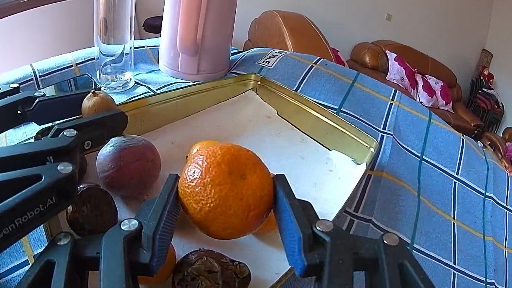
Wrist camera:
In the camera image, the orange near <225, 188> is present on which side of the brown fruit near <127, 164>: right or left?
right
Of the two upright gridlines in a rule-of-thirds overlay, which one, right or left, is more distant from the tray near <159, 117>?
right
If the image is split into two equal columns numbered 0 and 1 from the right, which holds the brown fruit near <127, 164>, column 0 or column 1?
column 1
